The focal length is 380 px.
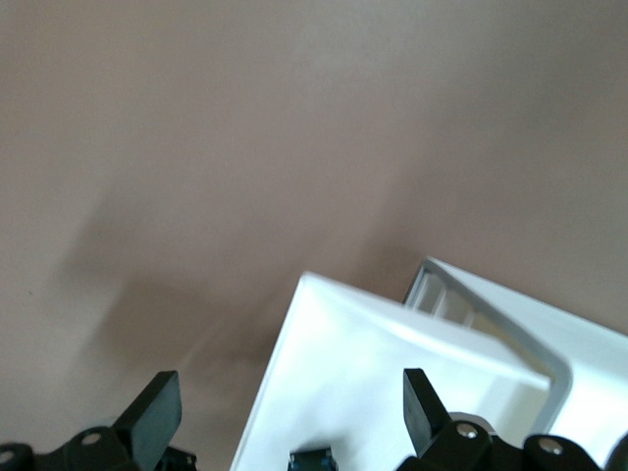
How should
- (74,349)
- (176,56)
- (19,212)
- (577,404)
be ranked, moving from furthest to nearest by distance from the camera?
(74,349), (19,212), (176,56), (577,404)

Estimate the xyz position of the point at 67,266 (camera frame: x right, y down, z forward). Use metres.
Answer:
(-0.316, 0.037, 0.477)

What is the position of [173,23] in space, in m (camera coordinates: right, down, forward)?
(-0.162, -0.242, 0.425)

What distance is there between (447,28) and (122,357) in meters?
0.574

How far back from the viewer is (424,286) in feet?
1.489

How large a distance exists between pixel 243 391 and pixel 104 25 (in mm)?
478

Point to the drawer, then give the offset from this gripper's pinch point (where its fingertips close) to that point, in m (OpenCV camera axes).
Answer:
(373, 363), offset (0.052, 0.033, 0.113)

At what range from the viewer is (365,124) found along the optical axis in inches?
17.66

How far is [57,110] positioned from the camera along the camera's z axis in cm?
44.1

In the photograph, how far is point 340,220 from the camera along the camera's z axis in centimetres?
47.0

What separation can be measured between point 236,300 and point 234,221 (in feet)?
0.338

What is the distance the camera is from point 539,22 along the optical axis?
0.428m

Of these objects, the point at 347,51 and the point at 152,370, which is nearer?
the point at 347,51

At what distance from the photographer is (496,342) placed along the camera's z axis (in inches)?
10.54

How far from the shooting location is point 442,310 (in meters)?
0.388

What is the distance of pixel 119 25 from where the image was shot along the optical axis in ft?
1.395

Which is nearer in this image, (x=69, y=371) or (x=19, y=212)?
(x=19, y=212)

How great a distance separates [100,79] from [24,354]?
0.371 m
